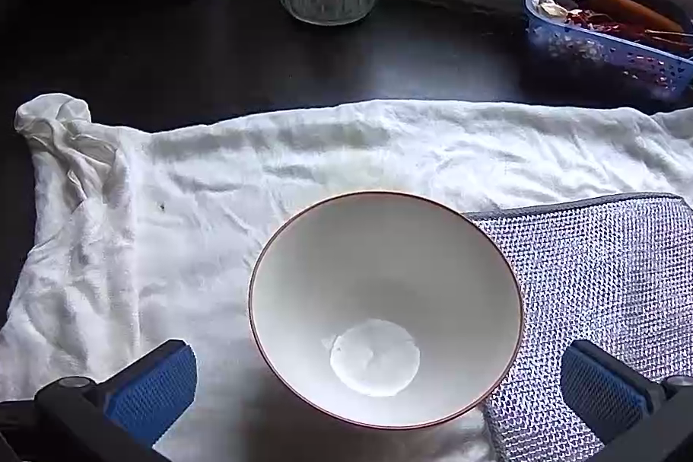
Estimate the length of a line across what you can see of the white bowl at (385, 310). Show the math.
Physical size: about 11.2 cm
Edge pixels: (252, 279), (519, 341)
Apparent size = sqrt((519 - 252)^2 + (341 - 279)^2) = 274 px
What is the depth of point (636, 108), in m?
0.430
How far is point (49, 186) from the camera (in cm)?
31.6
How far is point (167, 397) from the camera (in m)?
0.119
